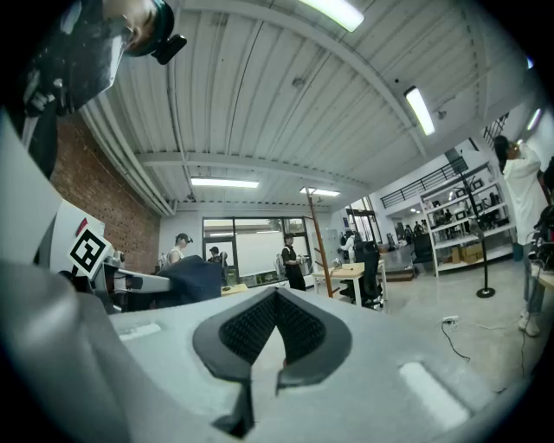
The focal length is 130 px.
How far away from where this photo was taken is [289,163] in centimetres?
244.2

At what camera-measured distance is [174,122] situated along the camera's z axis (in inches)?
46.59

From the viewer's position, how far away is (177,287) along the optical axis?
18.3cm

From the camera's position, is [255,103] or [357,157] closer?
[255,103]

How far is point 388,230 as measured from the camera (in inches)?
227.10

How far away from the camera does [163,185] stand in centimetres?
219.3

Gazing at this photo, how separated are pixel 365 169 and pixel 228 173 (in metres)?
3.236

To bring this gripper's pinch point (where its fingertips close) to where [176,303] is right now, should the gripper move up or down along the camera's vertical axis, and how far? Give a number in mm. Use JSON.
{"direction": "down", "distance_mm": 98}

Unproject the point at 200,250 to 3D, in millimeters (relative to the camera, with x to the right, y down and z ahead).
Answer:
(-2160, 754, 3190)

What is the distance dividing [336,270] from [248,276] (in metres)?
2.547

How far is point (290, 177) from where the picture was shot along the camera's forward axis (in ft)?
9.602

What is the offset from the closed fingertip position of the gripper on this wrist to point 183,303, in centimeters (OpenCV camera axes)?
(-16.7, 9.3, 7.6)

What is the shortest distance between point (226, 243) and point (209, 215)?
0.957m

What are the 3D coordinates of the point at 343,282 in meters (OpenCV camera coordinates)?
(0.950, 0.902, 1.763)

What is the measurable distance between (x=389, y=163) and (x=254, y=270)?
4756 mm

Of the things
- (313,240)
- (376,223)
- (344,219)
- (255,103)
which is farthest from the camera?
(376,223)

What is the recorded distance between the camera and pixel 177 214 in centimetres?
310.0

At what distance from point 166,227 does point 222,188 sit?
1955 millimetres

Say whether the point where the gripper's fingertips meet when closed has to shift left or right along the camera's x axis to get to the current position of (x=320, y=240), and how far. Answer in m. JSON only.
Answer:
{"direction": "right", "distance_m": 0.322}

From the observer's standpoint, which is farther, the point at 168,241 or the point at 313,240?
the point at 313,240

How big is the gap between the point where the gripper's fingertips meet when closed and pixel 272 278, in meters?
4.224

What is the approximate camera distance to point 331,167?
2681mm

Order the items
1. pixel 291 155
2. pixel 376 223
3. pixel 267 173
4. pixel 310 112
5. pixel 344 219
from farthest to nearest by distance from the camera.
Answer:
pixel 376 223 → pixel 344 219 → pixel 267 173 → pixel 291 155 → pixel 310 112

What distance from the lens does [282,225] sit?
4569mm

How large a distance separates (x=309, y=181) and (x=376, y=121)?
6.408ft

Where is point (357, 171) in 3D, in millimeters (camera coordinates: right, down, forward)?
(1972, -1295, 2915)
